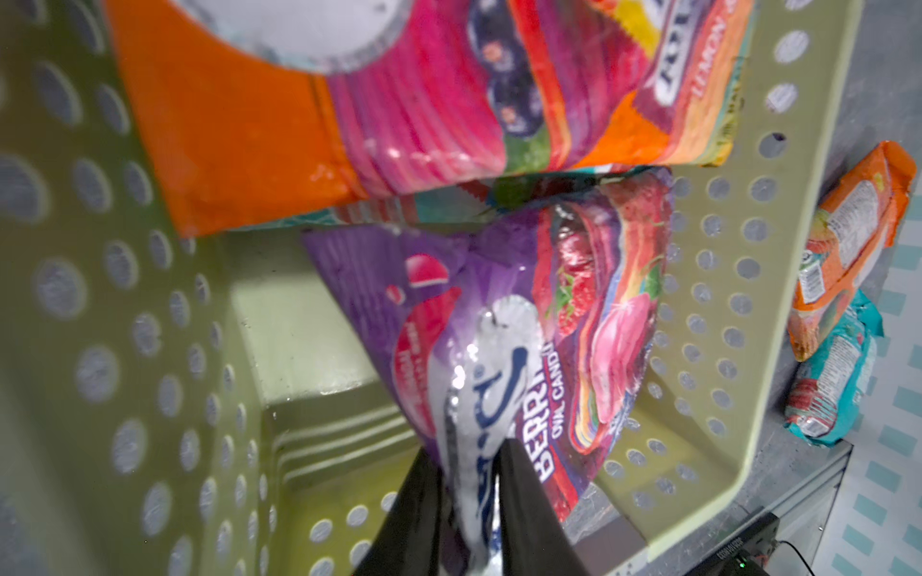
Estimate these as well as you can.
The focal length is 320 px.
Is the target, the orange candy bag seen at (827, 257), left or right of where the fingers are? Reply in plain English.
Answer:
The side of the gripper that the orange candy bag seen at (827, 257) is on is the right.
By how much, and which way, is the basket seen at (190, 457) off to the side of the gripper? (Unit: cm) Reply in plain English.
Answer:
The side offset from the fingertips to the basket seen at (190, 457) works out to 6.2cm to the left.
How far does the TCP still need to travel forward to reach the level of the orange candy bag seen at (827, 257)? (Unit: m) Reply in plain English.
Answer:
The axial distance from the jaws to the orange candy bag seen at (827, 257) is 0.187m.
